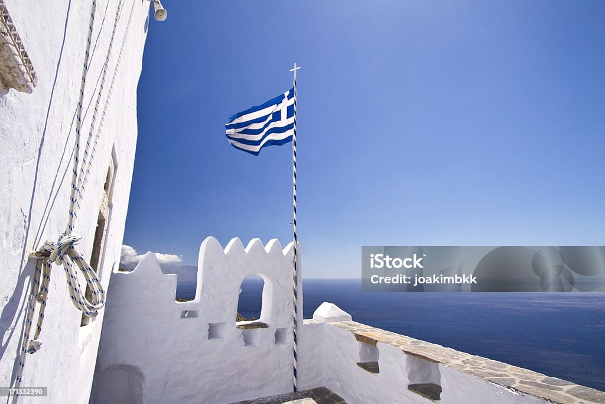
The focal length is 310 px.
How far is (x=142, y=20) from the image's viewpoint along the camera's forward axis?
4.28 m

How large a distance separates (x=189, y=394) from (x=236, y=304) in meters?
1.35

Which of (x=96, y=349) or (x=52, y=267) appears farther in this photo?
(x=96, y=349)

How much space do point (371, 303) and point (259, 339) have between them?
71877 millimetres

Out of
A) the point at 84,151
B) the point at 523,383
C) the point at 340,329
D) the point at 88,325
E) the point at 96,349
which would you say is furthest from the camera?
the point at 340,329

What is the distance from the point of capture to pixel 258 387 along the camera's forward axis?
4828 mm

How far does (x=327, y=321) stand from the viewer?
546 centimetres

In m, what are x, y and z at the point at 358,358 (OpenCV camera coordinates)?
(0.81, 2.28, 4.54)

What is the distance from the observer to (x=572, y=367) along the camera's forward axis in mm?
28969

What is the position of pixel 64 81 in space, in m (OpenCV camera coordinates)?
(-1.14, -0.58, 1.49)

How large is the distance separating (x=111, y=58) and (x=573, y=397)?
4.48 metres

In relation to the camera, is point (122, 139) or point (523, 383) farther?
point (122, 139)

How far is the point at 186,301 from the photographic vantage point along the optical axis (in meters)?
4.59

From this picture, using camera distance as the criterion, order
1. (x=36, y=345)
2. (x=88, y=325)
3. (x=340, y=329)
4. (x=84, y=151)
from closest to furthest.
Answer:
(x=36, y=345) < (x=84, y=151) < (x=88, y=325) < (x=340, y=329)

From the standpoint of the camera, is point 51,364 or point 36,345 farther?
point 51,364

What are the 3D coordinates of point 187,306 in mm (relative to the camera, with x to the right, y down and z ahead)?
(-1664, 1506, 4508)

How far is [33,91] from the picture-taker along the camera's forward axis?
119 cm

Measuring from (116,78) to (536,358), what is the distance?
41.0 meters

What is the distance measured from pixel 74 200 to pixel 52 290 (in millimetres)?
528

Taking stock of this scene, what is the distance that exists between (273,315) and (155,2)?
15.9 feet

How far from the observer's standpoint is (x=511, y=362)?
95.7 feet

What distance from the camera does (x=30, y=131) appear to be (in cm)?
119

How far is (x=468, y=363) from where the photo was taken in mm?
3107
